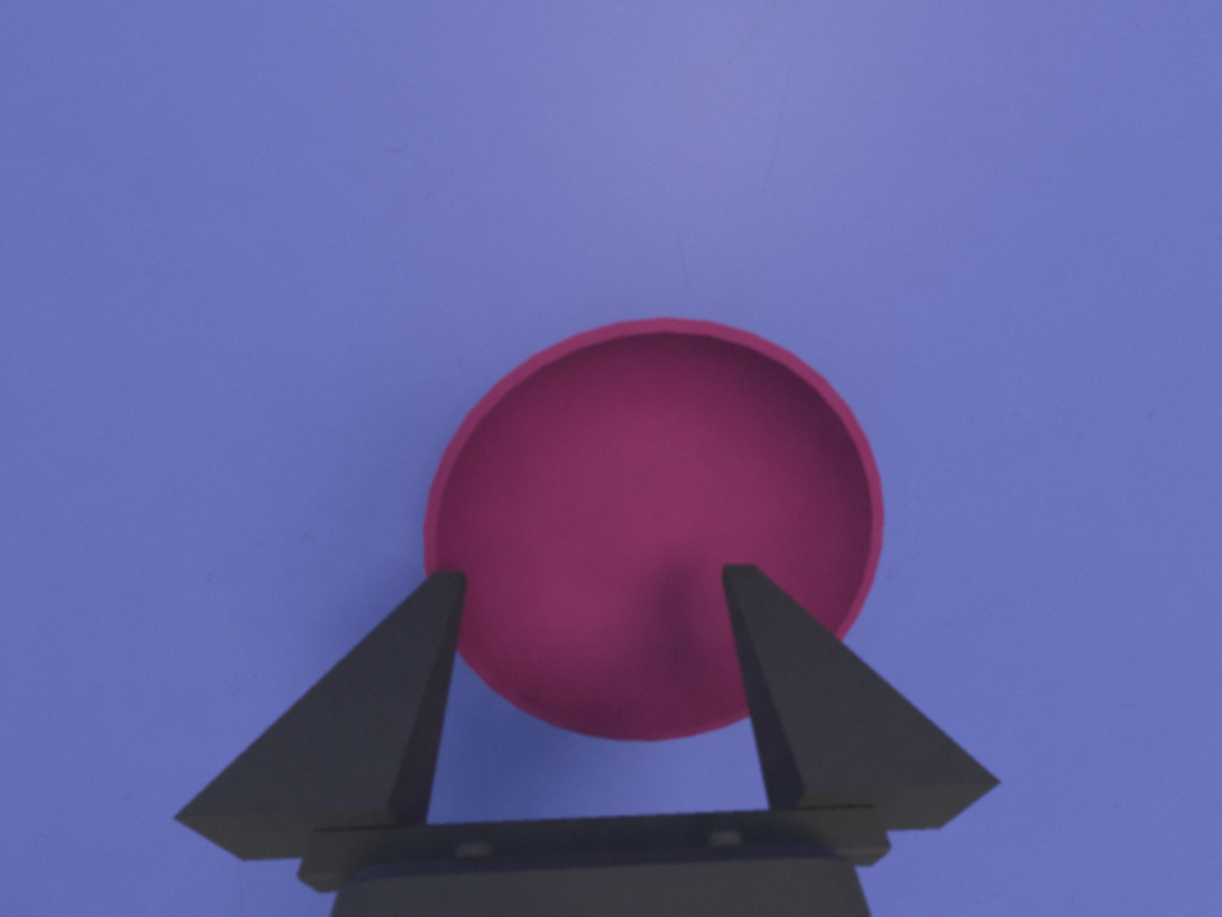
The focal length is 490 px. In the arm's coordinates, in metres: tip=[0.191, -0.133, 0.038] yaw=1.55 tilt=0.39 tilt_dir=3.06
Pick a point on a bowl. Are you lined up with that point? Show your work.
Bowl: at (647, 520)
Going straight down, the gripper lands at: (591, 523)
Error right in the image ≈ 0.017 m
Error up in the image ≈ 0.000 m
Image right, in the arm's axes = (cos(yaw), sin(yaw)) = (cos(1.55), sin(1.55)) = (0.021, 1.000)
Image up, in the arm's axes = (-sin(yaw), cos(yaw)) = (-1.000, 0.021)
Move = error right · image right + error up · image up = 0.017 · (0.021, 1.000) + 0.000 · (-1.000, 0.021) = (0.000, 0.017) m
Target = tip + move = (0.191, -0.133) + (0.000, 0.017) = (0.191, -0.116) m
Distance to move = √(0.000² + 0.017²) = 0.017 m
Lined up (within 0.02 m)? 0.017 < 0.02, so yes
